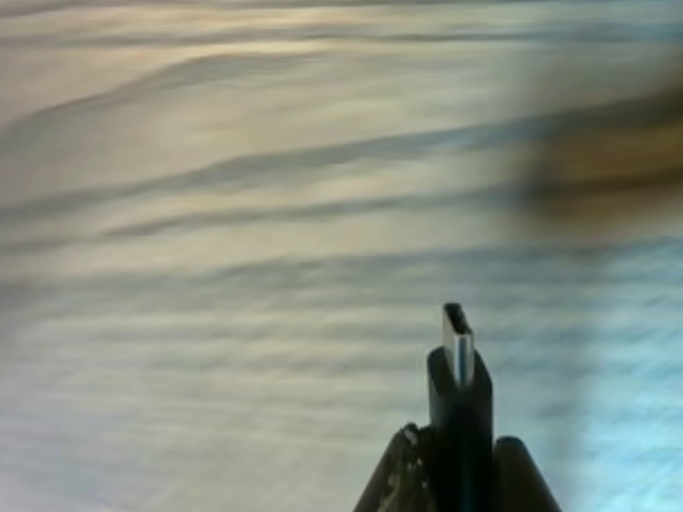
What is the distance between the camera and point <203, 421>?
=> 17.7 centimeters
i need the depth for point <115, 391>
=> 18.8 centimeters
Where along the depth axis is point <93, 156>, counting from the camera?
=> 16.1 centimeters
